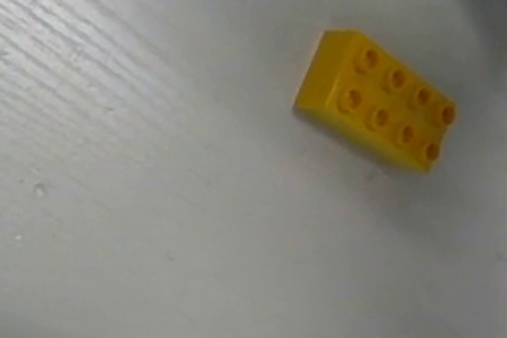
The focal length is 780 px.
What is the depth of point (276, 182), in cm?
30.2
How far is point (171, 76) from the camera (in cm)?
26.7
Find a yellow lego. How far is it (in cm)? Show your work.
Position in the image: (357, 87)
Edges: (355, 140), (400, 63)
Size in the image = √((400 − 355)² + (140 − 63)²) = 89 px
Physical size ≈ 3.3 cm
Distance from the camera = focal length × physical size ÷ size in the image = 780 × 3.3 ÷ 89 = 28.9 cm
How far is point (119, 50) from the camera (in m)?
0.254
